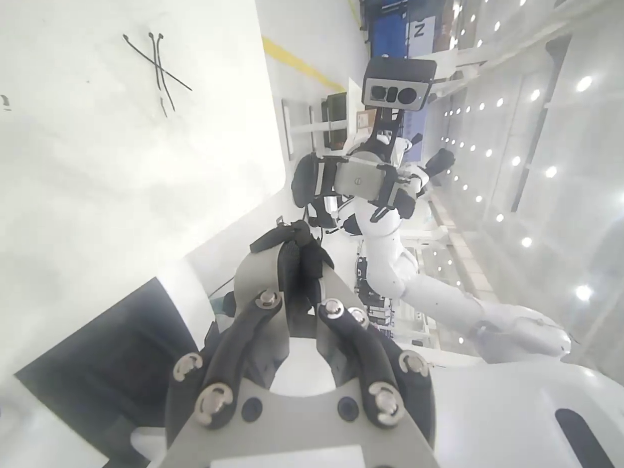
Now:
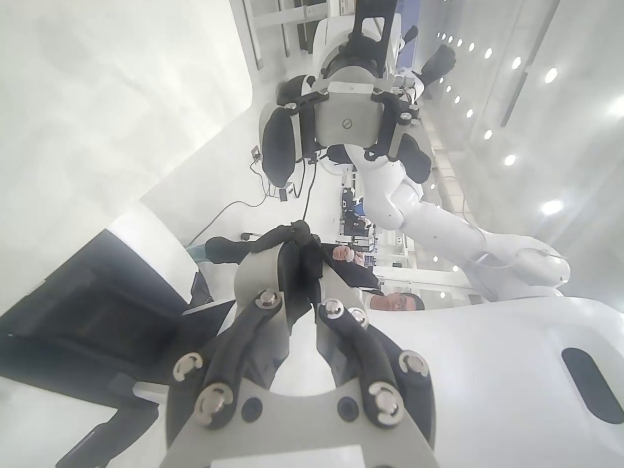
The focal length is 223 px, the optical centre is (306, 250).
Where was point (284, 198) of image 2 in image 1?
hidden
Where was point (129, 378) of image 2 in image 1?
[130, 424]
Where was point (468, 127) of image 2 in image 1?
[479, 210]
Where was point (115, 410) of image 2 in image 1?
[106, 460]
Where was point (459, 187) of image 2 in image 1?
[478, 264]
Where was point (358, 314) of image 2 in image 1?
on the gripper
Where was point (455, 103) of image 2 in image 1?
[463, 190]
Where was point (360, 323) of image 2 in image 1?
on the gripper
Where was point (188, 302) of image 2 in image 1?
[200, 350]
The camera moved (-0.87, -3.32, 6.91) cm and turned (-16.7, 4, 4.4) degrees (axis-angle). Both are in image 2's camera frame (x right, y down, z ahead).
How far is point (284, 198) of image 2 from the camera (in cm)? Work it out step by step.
In image 1: hidden, so can't triangulate
Depth: about 256.8 cm
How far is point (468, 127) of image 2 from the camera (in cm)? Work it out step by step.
In image 1: (479, 210)
Lens distortion: small
With the camera's turn undone = (479, 210) rotated by (16.7, -4, -4.4) degrees = (466, 127)
Shift in x = 466 - 468 = -2 px, too small to triangulate
Depth: about 571.4 cm
